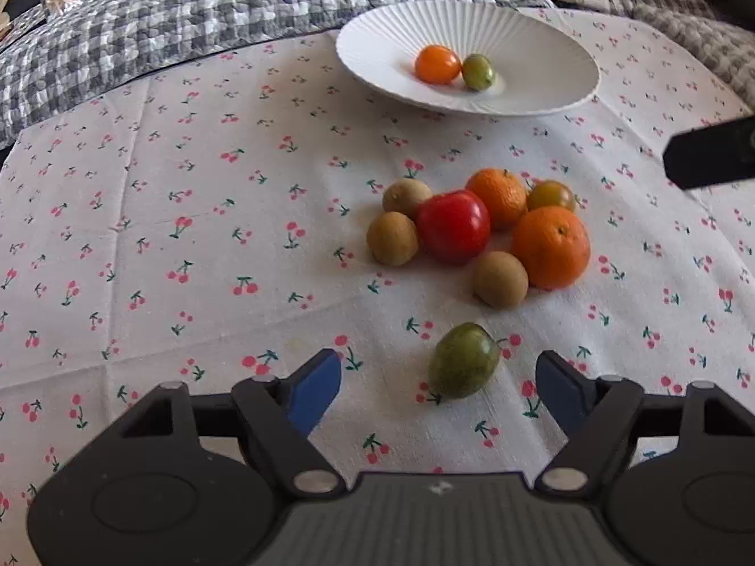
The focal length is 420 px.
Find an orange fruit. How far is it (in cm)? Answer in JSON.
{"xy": [551, 243], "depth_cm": 20.5}
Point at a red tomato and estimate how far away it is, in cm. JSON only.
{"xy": [452, 223], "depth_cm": 21.2}
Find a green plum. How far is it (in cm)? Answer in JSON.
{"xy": [465, 358], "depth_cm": 16.0}
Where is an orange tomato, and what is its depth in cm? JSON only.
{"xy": [437, 64], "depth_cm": 31.7}
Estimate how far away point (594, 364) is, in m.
0.199
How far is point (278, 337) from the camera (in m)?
0.195
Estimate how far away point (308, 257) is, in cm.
22.5
